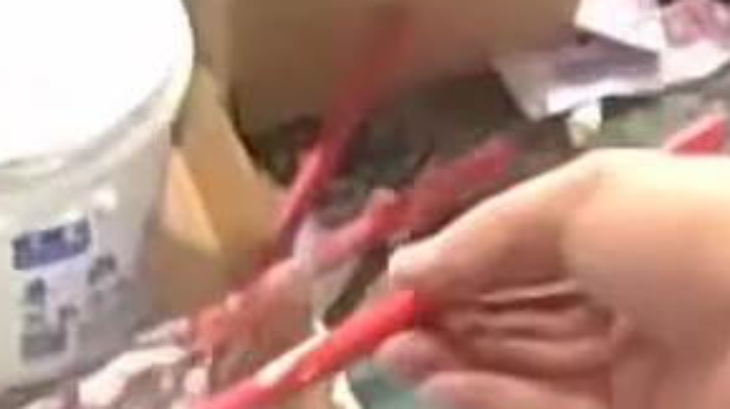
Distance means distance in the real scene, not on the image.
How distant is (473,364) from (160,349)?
14.0 cm

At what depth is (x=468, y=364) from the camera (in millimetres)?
507

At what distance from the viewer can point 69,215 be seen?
58.5cm

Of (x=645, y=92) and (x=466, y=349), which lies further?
(x=645, y=92)

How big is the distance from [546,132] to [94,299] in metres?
0.196

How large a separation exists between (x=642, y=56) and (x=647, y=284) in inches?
11.66

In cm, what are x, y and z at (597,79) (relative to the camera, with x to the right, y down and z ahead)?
(9.0, -4.8, 73.3)

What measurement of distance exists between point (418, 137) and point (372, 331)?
0.207m

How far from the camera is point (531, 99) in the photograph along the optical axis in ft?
2.385

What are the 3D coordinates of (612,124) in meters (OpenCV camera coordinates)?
(0.095, -0.031, 0.731)

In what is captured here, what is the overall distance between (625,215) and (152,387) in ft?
0.738

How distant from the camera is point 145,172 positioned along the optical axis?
60.0cm

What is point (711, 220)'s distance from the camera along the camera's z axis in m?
0.450

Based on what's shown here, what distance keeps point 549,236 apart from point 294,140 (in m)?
0.254

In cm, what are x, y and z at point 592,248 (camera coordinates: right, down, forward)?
(5.5, 1.1, 46.3)

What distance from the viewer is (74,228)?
59.3 cm

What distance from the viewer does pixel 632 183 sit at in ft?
1.523

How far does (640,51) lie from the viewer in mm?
741

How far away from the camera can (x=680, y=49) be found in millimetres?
746
